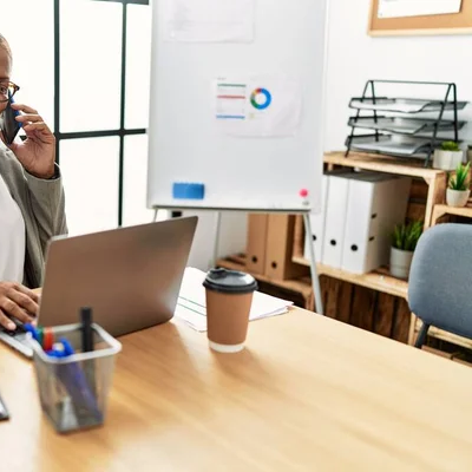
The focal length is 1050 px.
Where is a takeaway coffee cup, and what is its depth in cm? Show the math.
Pixel: (228, 308)
Endpoints: (225, 352), (230, 270)
Size in pixels = sqrt((230 - 225)^2 + (352 - 270)^2) = 82 px
Actual size: about 11.9 cm
Distance = focal length * actual size / size in pixels = 1050 * 11.9 / 82 = 152.4 cm
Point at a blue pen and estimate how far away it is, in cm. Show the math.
Pixel: (74, 380)
Endpoints: (59, 339), (96, 418)
Size in pixels = sqrt((96 - 59)^2 + (418 - 339)^2) = 87 px
Actual size: about 11.0 cm
Distance = focal length * actual size / size in pixels = 1050 * 11.0 / 87 = 132.8 cm
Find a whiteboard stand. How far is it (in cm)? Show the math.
Pixel: (313, 266)
Endpoints: (306, 212), (320, 314)
Size in pixels = sqrt((320 - 306)^2 + (314 - 212)^2) = 103 px
Actual size: about 25.3 cm
Distance = focal length * actual size / size in pixels = 1050 * 25.3 / 103 = 257.9 cm
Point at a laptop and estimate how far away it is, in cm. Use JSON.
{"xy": [109, 280], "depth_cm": 148.3}
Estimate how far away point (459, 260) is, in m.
1.93
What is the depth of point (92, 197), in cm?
318.9
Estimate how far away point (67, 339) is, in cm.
132.6
